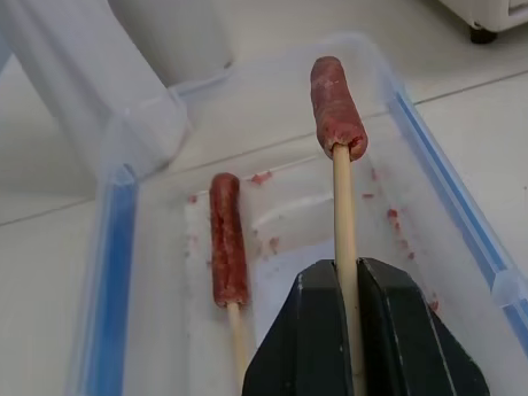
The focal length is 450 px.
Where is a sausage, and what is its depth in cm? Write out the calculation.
Location: (339, 108)
Edges: (314, 117), (353, 103)
Size in pixels = sqrt((353 - 314)^2 + (117 - 103)^2) = 41 px
Actual size ≈ 1.3 cm
Depth = focal length * actual size / size in pixels = 450 * 1.3 / 41 = 14.3 cm
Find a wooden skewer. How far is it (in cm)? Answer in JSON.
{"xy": [346, 217], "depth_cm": 10.4}
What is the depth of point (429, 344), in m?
0.07
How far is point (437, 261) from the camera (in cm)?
20.4
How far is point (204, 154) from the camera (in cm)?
30.0
